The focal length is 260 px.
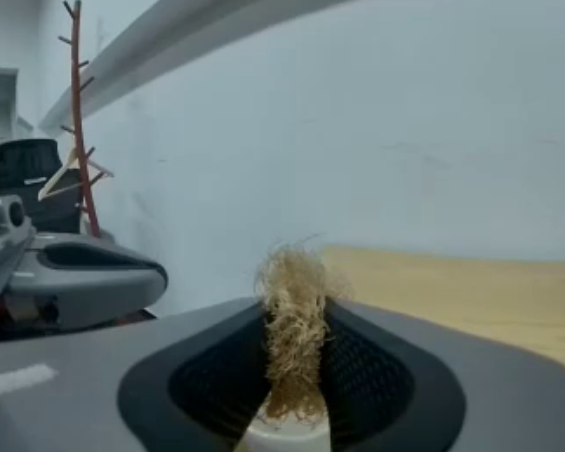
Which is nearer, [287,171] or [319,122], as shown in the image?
[319,122]

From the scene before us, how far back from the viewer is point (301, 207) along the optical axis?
2.214 ft

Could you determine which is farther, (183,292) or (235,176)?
(183,292)

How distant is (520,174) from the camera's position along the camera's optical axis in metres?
0.383

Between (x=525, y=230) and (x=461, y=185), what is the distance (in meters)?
0.165

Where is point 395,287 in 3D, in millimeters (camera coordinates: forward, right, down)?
(446, 196, 114)

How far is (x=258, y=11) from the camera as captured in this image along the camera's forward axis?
1.794ft

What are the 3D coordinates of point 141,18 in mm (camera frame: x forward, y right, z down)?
(611, -465, -629)

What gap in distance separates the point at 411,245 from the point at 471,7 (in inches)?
20.18

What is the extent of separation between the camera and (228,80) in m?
0.671

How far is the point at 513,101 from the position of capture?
0.343m

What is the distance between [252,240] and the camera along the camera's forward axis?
2.663 ft

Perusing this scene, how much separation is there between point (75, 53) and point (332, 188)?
3.604 ft

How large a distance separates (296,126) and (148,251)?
102.2 centimetres

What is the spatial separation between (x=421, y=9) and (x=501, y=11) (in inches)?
6.26

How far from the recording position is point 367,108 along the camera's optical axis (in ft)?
1.638

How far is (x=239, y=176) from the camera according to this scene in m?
0.760

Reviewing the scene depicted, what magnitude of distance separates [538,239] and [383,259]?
0.327 metres

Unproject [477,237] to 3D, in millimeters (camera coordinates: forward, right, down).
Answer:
(468, 397, 39)

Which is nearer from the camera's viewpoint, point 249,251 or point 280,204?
point 280,204

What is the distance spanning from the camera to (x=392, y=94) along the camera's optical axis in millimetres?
462

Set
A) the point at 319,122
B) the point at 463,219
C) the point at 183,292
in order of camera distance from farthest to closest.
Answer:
the point at 183,292
the point at 319,122
the point at 463,219

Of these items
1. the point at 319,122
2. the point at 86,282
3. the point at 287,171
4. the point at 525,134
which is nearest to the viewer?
the point at 86,282
